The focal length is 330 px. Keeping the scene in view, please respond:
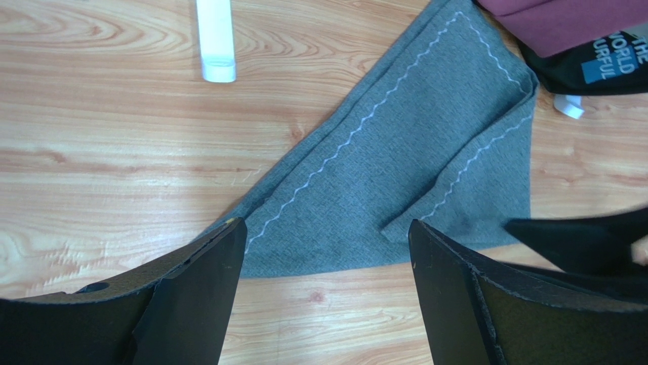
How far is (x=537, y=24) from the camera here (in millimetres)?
389

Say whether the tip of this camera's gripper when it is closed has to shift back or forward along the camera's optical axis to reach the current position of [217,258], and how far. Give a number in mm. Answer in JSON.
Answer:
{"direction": "back", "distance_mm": 39}

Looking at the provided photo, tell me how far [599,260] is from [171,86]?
0.41 m

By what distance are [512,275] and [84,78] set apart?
0.35m

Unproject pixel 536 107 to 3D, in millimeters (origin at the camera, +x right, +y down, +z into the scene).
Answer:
(300, -112, 471)

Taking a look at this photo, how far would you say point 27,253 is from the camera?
0.27m

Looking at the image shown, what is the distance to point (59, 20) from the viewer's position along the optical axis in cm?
27.5

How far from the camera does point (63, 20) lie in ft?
0.91

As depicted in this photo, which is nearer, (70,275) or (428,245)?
(428,245)

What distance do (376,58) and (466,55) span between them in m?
0.13

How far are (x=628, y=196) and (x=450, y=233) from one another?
37.5 cm

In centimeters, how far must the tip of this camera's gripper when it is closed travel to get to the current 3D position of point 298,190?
20.0

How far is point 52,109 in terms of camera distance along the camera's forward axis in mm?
274

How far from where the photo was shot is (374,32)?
37.9cm

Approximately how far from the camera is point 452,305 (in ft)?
0.32

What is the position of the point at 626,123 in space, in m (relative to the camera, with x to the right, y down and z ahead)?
(0.499, -0.104, 0.544)

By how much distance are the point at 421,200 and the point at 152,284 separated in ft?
1.18

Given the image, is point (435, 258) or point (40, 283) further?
point (40, 283)

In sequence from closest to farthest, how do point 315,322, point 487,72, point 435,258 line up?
point 435,258
point 315,322
point 487,72

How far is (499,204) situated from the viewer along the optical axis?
446 millimetres

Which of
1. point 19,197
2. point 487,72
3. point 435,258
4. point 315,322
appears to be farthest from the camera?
point 487,72

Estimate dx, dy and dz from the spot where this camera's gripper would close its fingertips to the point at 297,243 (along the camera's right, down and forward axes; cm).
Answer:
(-3.2, 4.2, 19.7)

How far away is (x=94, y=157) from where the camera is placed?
28.5cm

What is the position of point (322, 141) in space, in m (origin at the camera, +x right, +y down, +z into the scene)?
(-0.007, -0.047, 0.354)

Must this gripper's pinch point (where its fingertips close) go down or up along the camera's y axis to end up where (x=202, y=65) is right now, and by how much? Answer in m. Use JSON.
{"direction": "up", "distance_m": 0.128}

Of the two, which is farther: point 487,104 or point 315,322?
point 487,104

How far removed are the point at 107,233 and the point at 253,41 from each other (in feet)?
0.74
